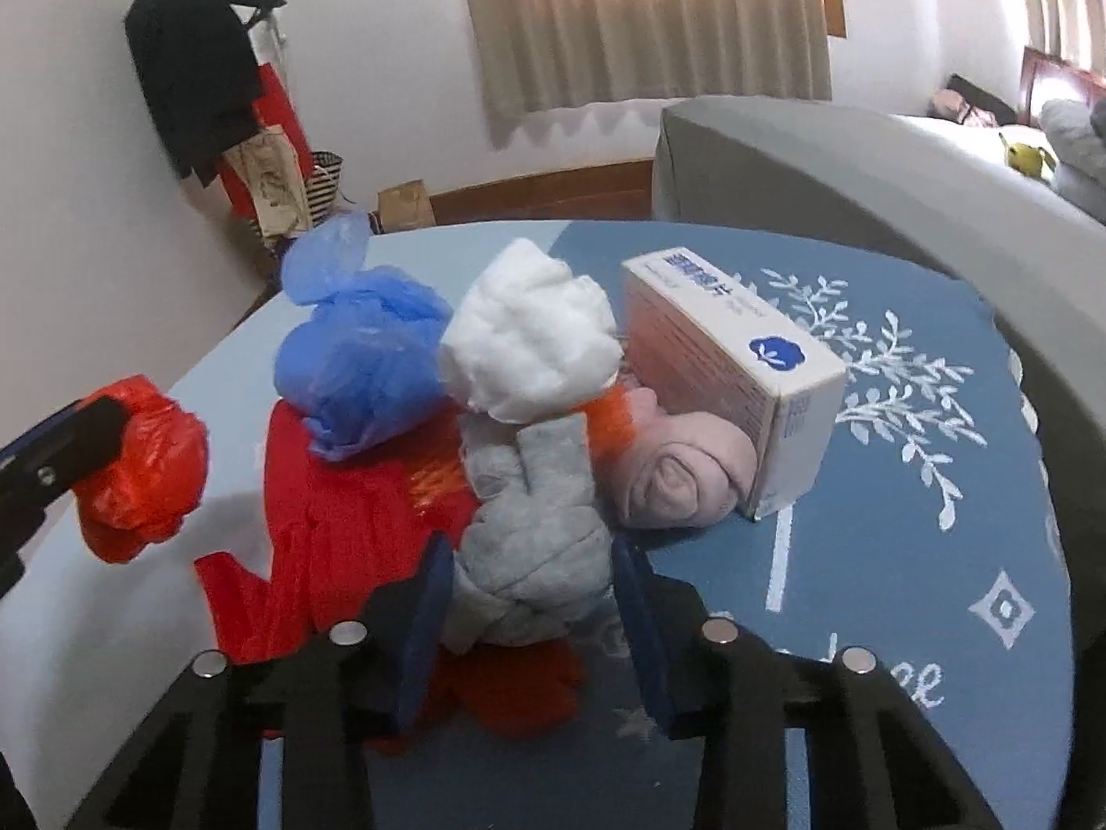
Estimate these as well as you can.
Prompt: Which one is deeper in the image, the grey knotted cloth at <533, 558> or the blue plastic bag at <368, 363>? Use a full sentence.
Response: Out of the blue plastic bag at <368, 363> and the grey knotted cloth at <533, 558>, the one further from the camera is the blue plastic bag.

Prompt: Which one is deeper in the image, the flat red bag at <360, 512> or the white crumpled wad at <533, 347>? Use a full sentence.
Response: Out of the white crumpled wad at <533, 347> and the flat red bag at <360, 512>, the one further from the camera is the flat red bag.

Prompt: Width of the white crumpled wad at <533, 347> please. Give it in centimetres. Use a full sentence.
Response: The white crumpled wad at <533, 347> has a width of 4.1 cm.

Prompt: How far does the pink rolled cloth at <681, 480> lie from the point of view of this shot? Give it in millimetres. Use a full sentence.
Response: The pink rolled cloth at <681, 480> sits 124 mm from the camera.

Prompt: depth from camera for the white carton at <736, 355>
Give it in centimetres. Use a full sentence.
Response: The white carton at <736, 355> lies at roughly 13.3 cm from the camera.

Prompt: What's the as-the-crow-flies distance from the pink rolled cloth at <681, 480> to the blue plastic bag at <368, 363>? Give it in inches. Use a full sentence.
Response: The 3D distance between the pink rolled cloth at <681, 480> and the blue plastic bag at <368, 363> comes to 3.7 in.

